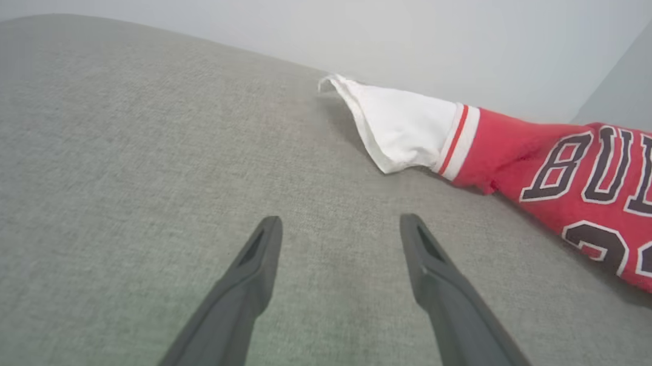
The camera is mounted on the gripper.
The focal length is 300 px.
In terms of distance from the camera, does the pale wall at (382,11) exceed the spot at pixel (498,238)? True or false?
True.
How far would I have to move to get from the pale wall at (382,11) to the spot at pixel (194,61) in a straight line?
35.0 centimeters.
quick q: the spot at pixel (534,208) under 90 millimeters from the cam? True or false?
False.
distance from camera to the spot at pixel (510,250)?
19.3 centimeters.
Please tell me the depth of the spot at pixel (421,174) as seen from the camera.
22.9 centimeters.
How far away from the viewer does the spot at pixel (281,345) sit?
13.3 centimeters.
